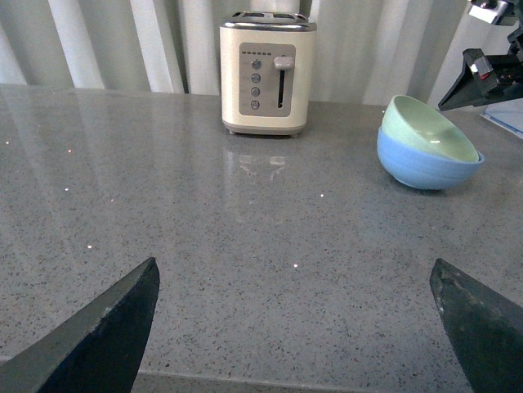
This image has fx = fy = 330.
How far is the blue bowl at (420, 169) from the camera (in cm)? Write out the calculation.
Real span ≈ 11.2 cm
Edge pixels: (377, 153), (470, 176)
Span in the image = √((470 − 377)² + (176 − 153)²) = 96 px
Distance = focal length × real span / span in the image = 330 × 11.2 / 96 = 38.5 cm
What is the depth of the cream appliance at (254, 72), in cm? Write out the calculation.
Real span ≈ 14.2 cm
Edge pixels: (221, 71), (311, 75)
Span in the image = √((311 − 221)² + (75 − 71)²) = 90 px
Distance = focal length × real span / span in the image = 330 × 14.2 / 90 = 52.1 cm
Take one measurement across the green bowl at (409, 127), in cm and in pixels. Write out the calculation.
Real span ≈ 13.1 cm
Edge pixels: (387, 110), (478, 155)
Span in the image = √((478 − 387)² + (155 − 110)²) = 102 px
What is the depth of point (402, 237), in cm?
35.3
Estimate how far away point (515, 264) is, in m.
0.323
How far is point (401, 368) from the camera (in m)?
0.227
